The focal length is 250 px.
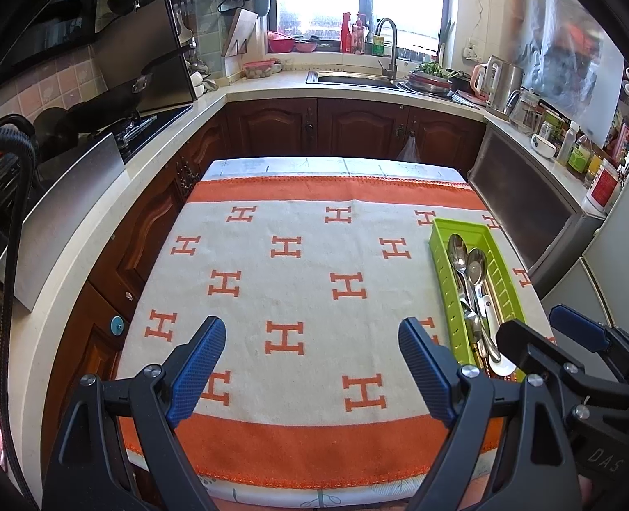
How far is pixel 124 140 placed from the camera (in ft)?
1.418

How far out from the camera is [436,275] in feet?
1.198

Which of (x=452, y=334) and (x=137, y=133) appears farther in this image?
(x=137, y=133)

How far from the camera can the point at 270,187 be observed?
1.662ft

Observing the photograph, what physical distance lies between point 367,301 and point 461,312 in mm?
129

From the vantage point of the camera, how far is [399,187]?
52.1 centimetres

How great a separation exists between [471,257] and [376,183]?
26.5 cm

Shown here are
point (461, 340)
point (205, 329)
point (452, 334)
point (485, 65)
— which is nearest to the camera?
point (205, 329)

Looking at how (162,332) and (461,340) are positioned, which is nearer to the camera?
(461,340)

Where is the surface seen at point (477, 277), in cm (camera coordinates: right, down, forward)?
(25.8, 3.6, 34.0)

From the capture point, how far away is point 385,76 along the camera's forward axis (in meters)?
1.096

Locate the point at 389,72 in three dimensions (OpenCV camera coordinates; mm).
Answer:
(406, -972, 1040)

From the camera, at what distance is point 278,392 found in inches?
9.95

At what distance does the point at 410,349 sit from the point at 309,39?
1573 mm

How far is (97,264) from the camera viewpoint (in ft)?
1.003

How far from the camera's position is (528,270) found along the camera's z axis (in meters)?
0.642

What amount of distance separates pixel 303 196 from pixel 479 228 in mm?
342

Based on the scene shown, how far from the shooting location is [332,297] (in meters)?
0.340

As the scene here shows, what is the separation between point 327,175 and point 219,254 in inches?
11.73

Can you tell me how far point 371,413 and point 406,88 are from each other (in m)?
1.263

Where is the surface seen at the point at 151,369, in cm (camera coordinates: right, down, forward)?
(-5.9, 4.2, 7.1)

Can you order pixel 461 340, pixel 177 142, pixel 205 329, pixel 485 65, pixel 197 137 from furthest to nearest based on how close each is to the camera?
pixel 485 65 > pixel 197 137 > pixel 177 142 > pixel 461 340 > pixel 205 329

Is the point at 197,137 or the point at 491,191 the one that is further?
the point at 491,191
